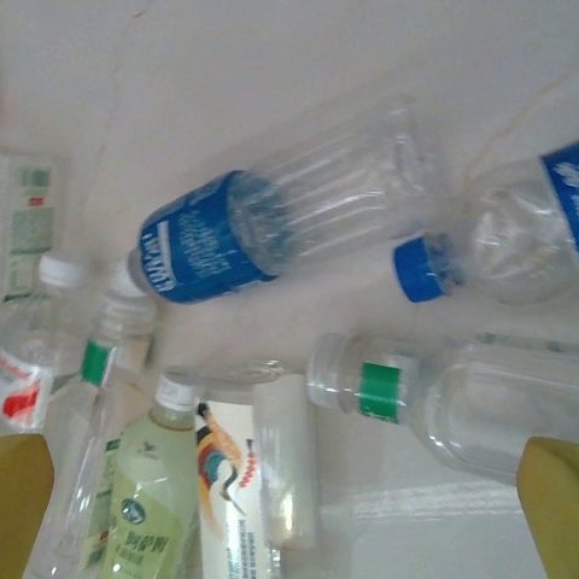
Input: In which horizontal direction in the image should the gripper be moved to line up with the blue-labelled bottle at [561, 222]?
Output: right
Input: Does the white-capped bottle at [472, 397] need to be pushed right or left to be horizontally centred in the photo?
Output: left
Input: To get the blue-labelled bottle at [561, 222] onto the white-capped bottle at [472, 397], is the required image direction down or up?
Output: down
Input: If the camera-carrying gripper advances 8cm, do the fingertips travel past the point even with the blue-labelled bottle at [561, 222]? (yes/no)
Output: no
